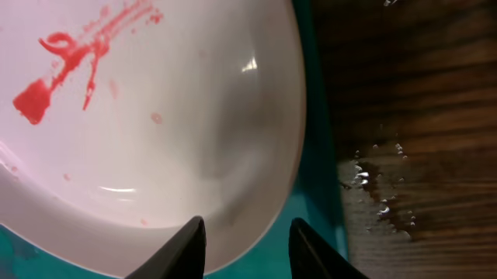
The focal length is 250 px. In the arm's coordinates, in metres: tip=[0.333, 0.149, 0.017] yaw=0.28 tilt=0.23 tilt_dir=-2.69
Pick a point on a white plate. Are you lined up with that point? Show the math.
White plate: at (176, 149)
Where the gripper would land: (255, 198)
Offset right in the picture: about -0.037 m
Offset up in the picture: about 0.018 m
Picture right, in the arm's axes = (cos(yaw), sin(yaw)) = (cos(0.28), sin(0.28)) = (0.961, 0.276)
Picture up, in the arm's axes = (-sin(yaw), cos(yaw)) = (-0.276, 0.961)
Move = offset right * picture right + offset up * picture up = -0.037 * (0.961, 0.276) + 0.018 * (-0.276, 0.961) = (-0.041, 0.007) m
New position = tip + move = (0.333, 0.149) + (-0.041, 0.007) = (0.292, 0.156) m
Distance to move = sqrt((-0.041)^2 + 0.007^2) = 0.042 m
Lined up (within 0.02 m)? 0.042 >= 0.02, so no
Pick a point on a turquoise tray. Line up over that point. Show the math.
Turquoise tray: at (313, 204)
Where the gripper would land: (255, 198)
Offset right in the picture: about 0.025 m
Offset up in the picture: about -0.002 m
Picture right, in the arm's axes = (cos(yaw), sin(yaw)) = (cos(0.28), sin(0.28)) = (0.961, 0.276)
Picture up, in the arm's axes = (-sin(yaw), cos(yaw)) = (-0.276, 0.961)
Move = offset right * picture right + offset up * picture up = 0.025 * (0.961, 0.276) + (-0.002) * (-0.276, 0.961) = (0.025, 0.005) m
New position = tip + move = (0.333, 0.149) + (0.025, 0.005) = (0.358, 0.154) m
Distance to move = sqrt(0.025^2 + 0.005^2) = 0.025 m
Already lined up (within 0.02 m)? 0.025 >= 0.02, so no
